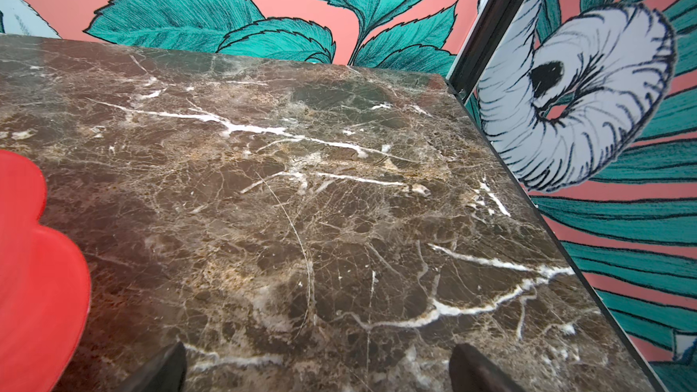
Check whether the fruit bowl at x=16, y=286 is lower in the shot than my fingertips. No.
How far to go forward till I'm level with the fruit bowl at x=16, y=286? About 1.5 inches along the axis.
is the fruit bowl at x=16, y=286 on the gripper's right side No.
